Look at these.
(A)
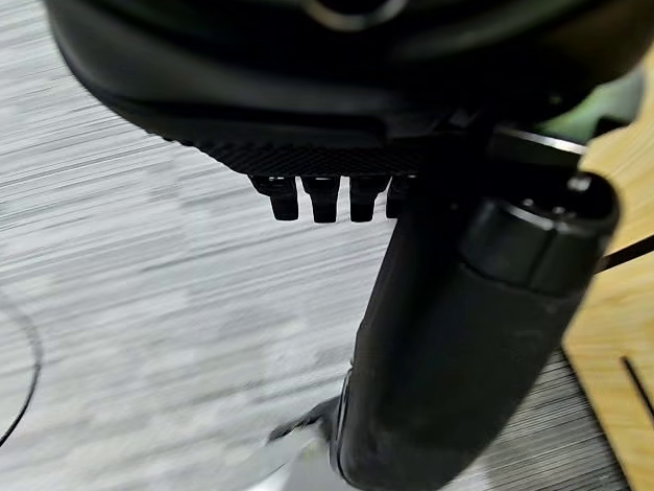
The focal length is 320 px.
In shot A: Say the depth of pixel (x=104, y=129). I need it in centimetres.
I'd estimate 86.8 cm.
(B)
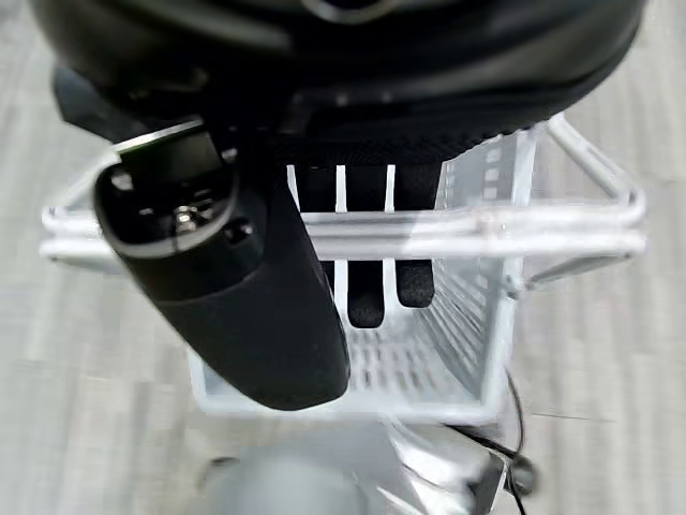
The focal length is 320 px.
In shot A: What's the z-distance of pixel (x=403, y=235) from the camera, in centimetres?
The camera is 6.4 cm from pixel (x=403, y=235).
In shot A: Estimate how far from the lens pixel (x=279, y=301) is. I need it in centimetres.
Roughly 66.1 cm from the viewpoint.
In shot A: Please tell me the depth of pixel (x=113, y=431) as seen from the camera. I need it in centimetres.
It's about 58.1 cm away.
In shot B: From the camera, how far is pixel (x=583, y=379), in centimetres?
I'd estimate 61.8 cm.
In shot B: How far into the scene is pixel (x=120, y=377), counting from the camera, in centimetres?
65.2 cm, roughly.
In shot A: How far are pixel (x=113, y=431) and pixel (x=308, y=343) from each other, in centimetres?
Close to 38.4 cm.
